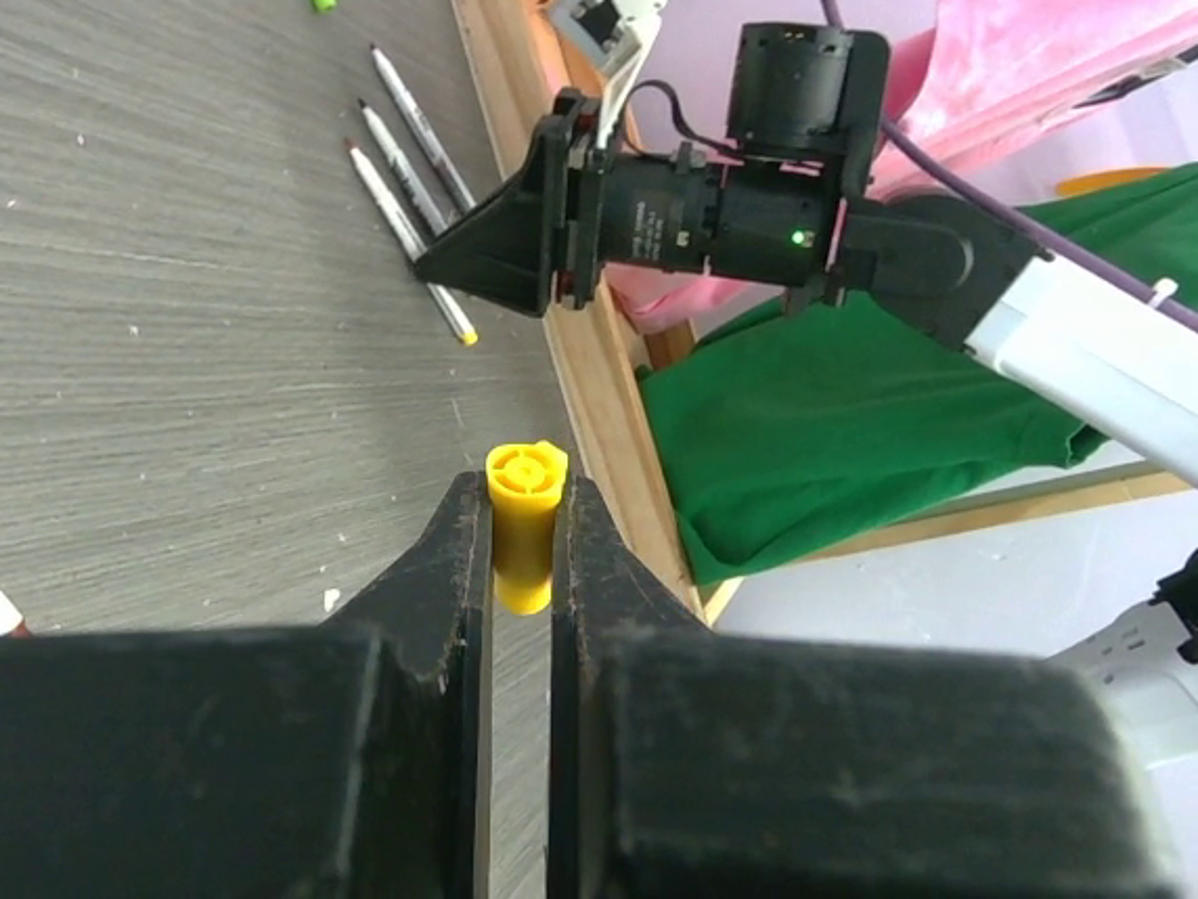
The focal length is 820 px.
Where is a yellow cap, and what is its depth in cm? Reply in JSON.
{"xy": [524, 474], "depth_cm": 12.6}
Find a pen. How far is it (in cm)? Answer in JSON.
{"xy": [394, 86], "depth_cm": 49.2}
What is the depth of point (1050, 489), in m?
0.57
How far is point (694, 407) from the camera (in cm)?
62.8
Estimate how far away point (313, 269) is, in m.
0.39
